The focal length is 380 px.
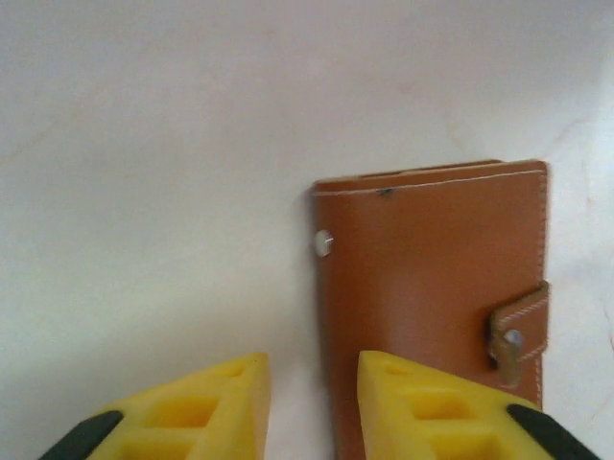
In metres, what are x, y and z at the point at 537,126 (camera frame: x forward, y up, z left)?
(0.140, 0.039, -0.087)

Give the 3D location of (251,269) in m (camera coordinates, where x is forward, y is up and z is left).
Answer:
(0.096, -0.010, 0.014)

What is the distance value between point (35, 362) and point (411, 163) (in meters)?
0.107

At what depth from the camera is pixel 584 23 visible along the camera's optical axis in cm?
14.7

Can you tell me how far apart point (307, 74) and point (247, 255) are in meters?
0.049

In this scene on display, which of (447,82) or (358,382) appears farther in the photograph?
(447,82)

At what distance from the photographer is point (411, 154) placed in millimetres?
115

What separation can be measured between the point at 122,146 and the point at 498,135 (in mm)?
119

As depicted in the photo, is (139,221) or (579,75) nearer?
(139,221)

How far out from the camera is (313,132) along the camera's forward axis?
0.100 metres

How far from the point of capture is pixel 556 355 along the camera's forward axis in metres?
0.164

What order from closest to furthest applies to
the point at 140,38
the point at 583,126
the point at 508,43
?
the point at 140,38 < the point at 508,43 < the point at 583,126

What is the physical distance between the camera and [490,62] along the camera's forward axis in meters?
0.126

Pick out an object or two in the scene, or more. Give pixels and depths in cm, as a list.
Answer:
- pale snap button (323,242): 9.2 cm
- card holder (432,278): 9.9 cm

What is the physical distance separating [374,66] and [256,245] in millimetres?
61

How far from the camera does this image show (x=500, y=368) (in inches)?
4.39

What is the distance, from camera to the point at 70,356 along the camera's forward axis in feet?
0.262

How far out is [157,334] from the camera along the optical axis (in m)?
0.088
